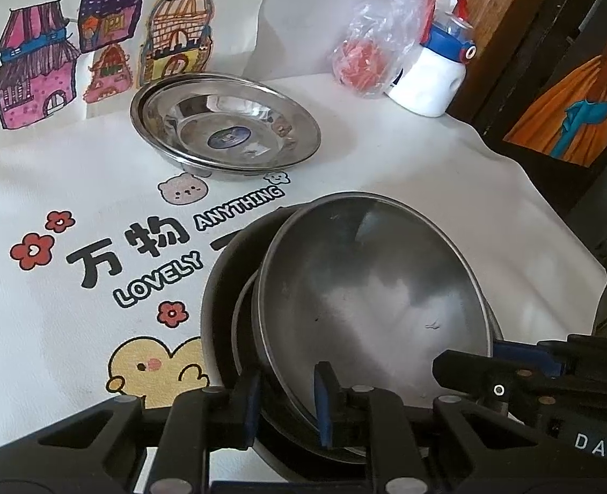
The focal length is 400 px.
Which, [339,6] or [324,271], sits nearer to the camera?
[324,271]

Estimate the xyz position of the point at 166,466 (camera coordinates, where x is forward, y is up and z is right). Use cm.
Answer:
(6.3, -4.0, -2.5)

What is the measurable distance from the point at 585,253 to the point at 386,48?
41.5 centimetres

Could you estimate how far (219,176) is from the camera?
1.095 ft

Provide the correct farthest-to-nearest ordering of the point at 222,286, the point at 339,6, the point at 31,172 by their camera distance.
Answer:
1. the point at 339,6
2. the point at 31,172
3. the point at 222,286

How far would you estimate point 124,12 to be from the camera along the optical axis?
0.928 feet

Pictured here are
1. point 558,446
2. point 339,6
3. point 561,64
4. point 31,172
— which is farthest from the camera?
point 561,64

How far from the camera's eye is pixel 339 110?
19.30 inches

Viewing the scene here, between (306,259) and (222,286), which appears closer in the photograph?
(222,286)

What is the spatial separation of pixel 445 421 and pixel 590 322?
0.45 m

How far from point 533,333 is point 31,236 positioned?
1.437ft

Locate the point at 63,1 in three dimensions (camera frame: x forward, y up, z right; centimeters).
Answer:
(22.9, 19.8, -18.4)

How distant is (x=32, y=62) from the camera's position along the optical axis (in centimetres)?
24.6

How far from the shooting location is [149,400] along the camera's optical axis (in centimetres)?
19.7

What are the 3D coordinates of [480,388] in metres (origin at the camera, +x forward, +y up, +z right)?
(0.161, -0.063, 0.081)

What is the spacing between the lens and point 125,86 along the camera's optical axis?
0.34 meters

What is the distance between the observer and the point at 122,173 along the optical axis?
0.30 m

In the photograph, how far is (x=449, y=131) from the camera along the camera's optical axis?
571 millimetres

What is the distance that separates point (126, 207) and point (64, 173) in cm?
6.8

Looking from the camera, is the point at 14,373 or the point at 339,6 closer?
the point at 14,373

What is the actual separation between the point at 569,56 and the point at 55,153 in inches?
39.83

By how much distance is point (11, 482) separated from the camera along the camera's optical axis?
0.153 ft

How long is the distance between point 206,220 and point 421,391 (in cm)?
19.6
